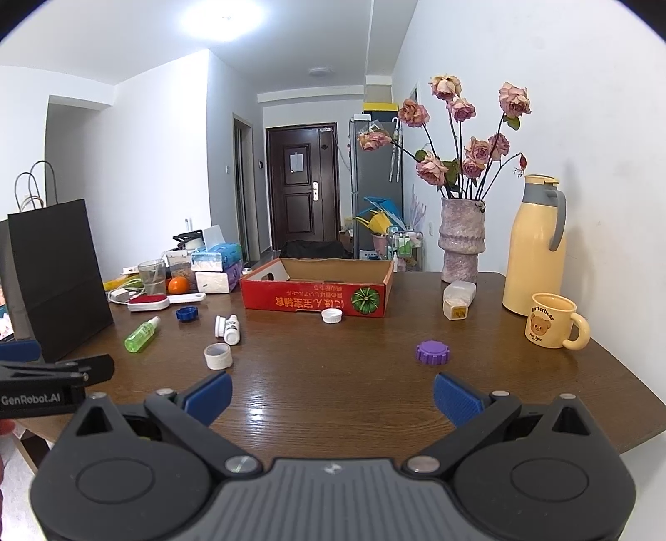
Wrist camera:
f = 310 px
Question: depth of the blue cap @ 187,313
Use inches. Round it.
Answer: 25

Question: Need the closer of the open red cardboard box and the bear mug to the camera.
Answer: bear mug

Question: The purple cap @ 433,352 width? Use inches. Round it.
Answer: 2

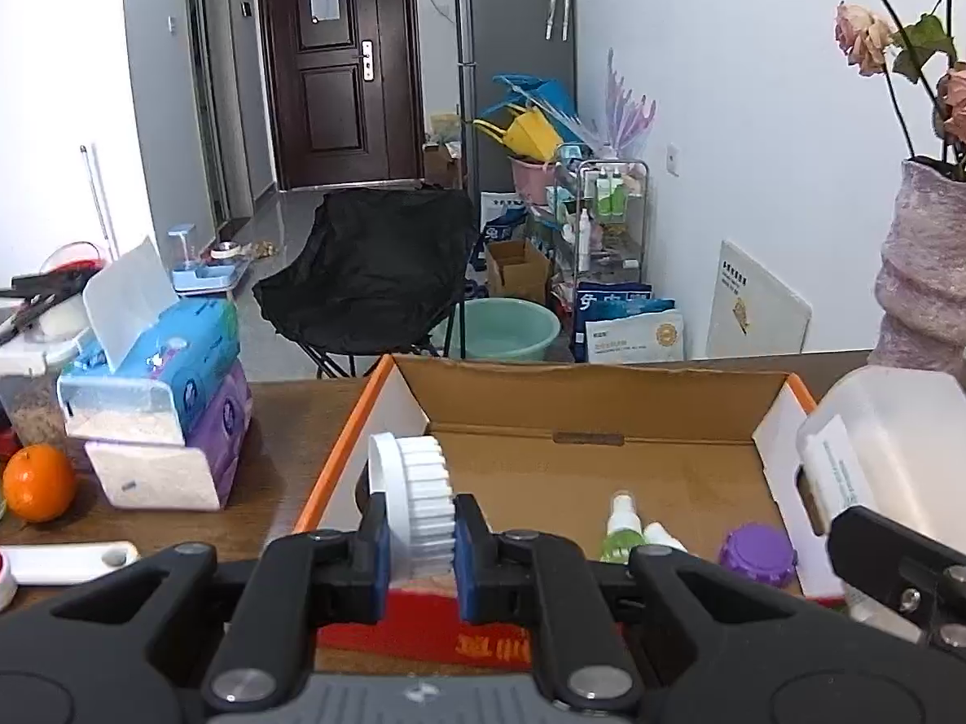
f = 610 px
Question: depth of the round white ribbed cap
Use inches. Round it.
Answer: 5

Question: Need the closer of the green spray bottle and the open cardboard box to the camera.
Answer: green spray bottle

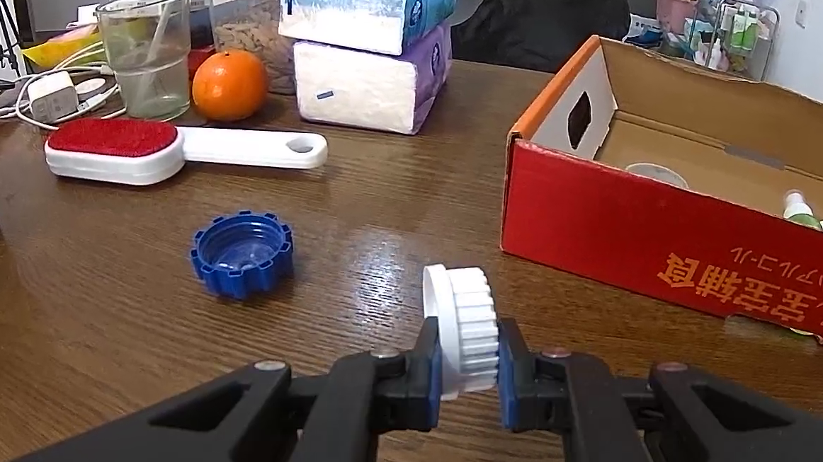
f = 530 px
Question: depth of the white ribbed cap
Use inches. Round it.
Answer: 5

